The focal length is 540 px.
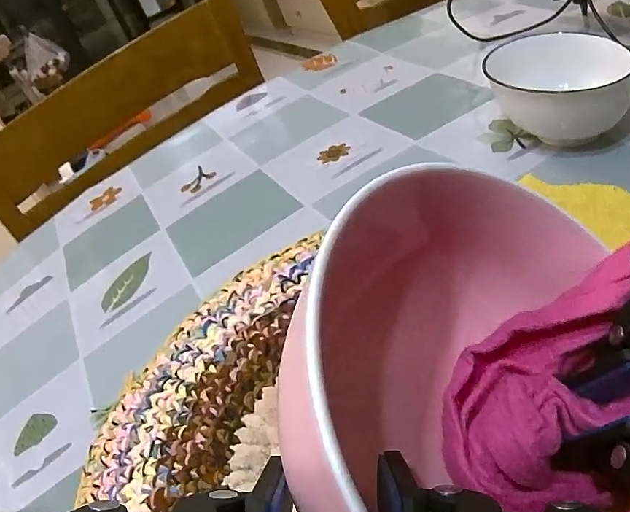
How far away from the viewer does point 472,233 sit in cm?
18.0

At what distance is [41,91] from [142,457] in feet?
12.102

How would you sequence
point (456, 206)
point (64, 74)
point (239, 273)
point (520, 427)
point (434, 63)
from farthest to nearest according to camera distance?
point (64, 74) > point (434, 63) > point (239, 273) > point (456, 206) > point (520, 427)

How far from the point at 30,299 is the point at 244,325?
27.6 cm

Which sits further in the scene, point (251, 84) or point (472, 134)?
point (251, 84)

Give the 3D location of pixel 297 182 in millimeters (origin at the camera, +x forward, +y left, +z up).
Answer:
(441, 14, 60)

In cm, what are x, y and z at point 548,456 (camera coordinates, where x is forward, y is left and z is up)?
(14.6, -7.1, -5.9)

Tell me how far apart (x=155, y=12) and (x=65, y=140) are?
4337 millimetres

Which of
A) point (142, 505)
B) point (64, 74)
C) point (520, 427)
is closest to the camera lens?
point (520, 427)

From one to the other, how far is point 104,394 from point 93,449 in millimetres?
50

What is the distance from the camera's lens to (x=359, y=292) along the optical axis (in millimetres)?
160

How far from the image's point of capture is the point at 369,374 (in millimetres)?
158

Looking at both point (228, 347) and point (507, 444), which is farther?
point (228, 347)

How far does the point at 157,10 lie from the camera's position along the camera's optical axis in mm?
4339

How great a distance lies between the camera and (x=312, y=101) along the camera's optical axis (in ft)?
1.822

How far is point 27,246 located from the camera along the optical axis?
56.7 centimetres

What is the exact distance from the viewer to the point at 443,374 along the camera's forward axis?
176mm

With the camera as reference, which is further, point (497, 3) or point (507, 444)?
point (497, 3)

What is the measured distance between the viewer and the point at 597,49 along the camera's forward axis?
355 mm

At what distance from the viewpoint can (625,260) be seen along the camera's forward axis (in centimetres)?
15.4

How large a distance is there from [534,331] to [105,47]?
4.936m

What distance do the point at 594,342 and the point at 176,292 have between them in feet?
0.982

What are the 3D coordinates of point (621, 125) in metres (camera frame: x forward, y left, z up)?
(0.360, -0.228, 0.107)
